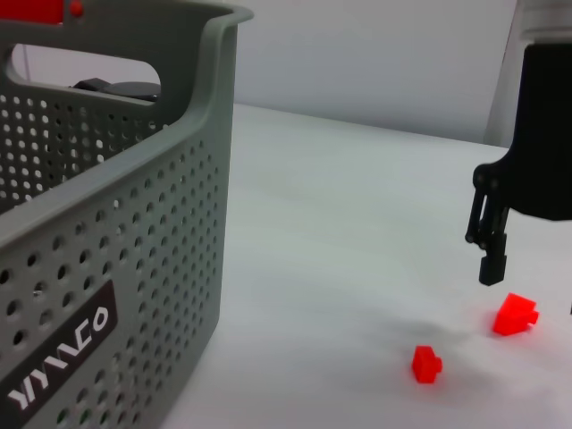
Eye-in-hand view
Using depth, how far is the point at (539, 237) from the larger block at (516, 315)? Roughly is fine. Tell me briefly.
They're about 17 centimeters apart.
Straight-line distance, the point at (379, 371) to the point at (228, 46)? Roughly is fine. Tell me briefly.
~21 centimeters
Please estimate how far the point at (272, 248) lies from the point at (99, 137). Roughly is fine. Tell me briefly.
Just about 17 centimeters.
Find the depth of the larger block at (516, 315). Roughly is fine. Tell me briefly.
It's 37 centimeters away.
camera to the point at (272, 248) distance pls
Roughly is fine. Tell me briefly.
Maybe 45 centimeters.
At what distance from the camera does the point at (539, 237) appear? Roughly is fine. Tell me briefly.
It's about 50 centimeters away.
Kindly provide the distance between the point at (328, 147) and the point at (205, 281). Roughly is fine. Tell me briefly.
Looks like 43 centimeters.
